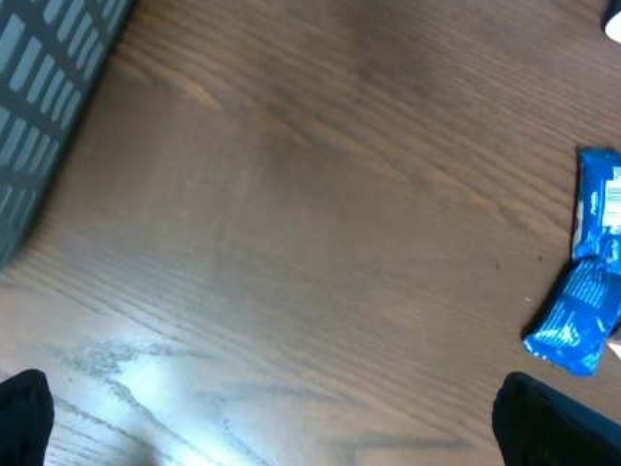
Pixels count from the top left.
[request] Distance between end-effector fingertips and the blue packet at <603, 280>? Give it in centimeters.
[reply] My estimate: 38.1 centimeters.
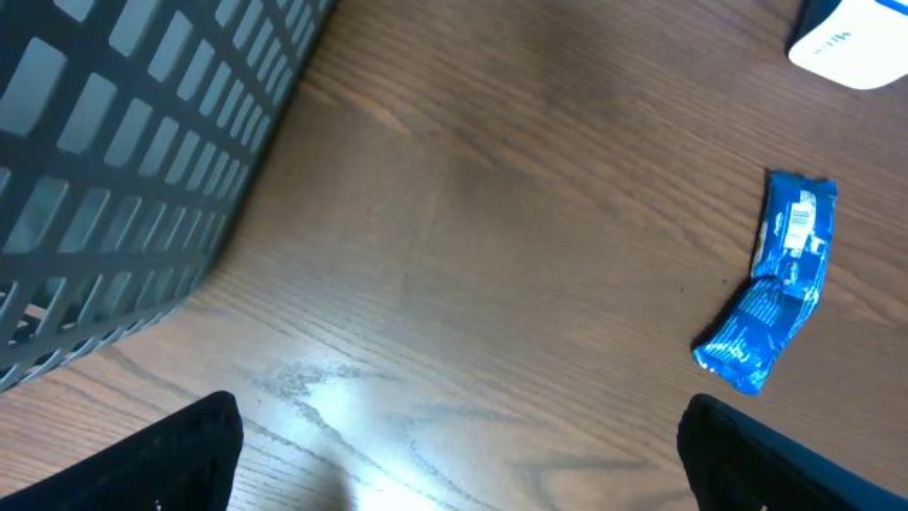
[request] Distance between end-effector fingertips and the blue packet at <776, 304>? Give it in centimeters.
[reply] My estimate: 37.4 centimeters.
